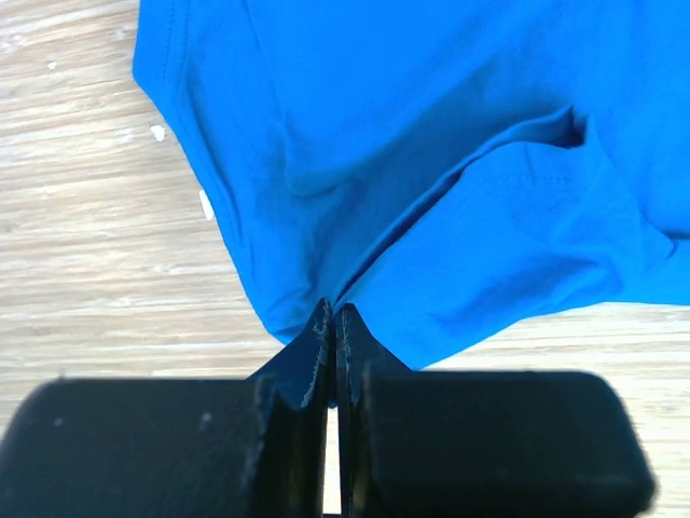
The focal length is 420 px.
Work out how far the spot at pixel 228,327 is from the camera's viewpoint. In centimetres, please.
Depth: 24.5 cm.

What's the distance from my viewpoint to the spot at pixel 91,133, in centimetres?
21.5 cm from the camera.

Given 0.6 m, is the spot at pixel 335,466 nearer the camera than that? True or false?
True

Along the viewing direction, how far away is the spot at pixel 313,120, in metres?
Its depth is about 0.188 m.

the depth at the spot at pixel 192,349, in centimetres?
It's 25.5 cm away.

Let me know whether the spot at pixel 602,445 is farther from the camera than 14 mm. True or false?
True

